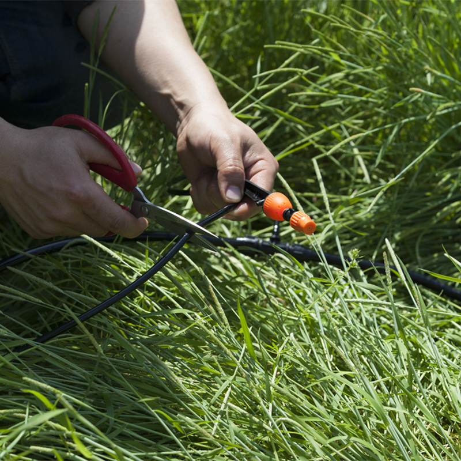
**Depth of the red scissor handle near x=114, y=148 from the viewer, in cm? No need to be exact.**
63

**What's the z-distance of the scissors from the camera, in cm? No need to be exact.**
64

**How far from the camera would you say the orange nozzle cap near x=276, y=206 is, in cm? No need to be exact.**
62

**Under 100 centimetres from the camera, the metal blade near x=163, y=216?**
Yes.

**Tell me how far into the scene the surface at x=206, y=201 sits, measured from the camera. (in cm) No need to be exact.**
72

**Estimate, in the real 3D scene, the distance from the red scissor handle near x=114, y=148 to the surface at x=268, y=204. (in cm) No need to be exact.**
14

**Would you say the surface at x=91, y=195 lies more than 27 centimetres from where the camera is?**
Yes.

